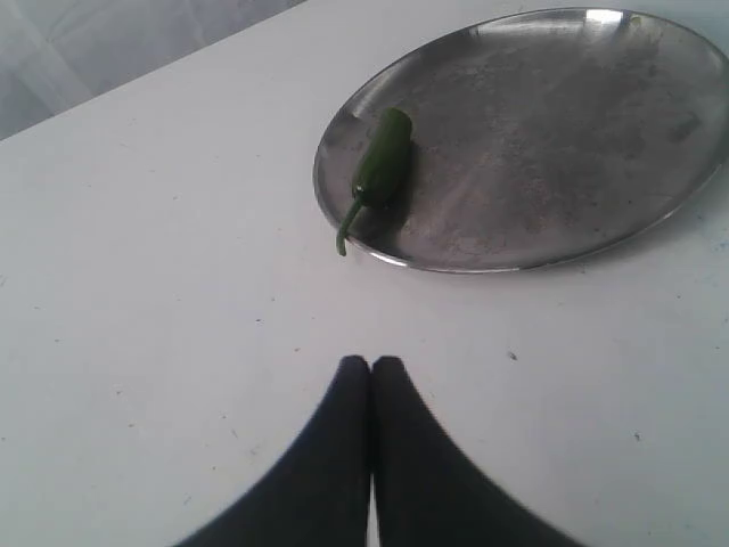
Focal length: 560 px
i need the depth for the vegetable located at (381, 171)
Answer in centimeters.
Maybe 32.9 cm.
i need the depth for pixel (540, 170)
Answer in centimeters.
Maybe 31.4 cm.
i need the depth for the steel plate located at (547, 148)
Answer in centimeters.
Maybe 32.5 cm.
